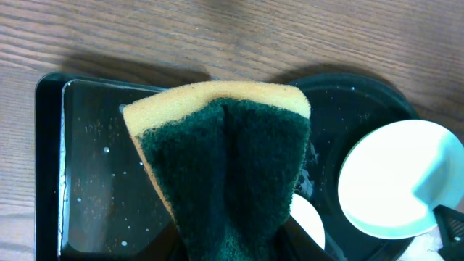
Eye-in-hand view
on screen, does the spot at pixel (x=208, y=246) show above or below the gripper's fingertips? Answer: below
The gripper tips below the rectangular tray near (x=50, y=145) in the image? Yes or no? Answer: yes
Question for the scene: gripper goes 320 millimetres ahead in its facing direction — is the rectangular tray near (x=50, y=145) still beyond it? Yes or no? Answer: no
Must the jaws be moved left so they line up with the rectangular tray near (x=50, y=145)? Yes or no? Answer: yes
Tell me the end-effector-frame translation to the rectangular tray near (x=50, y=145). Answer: left 216 millimetres, down 64 millimetres, forward 168 millimetres
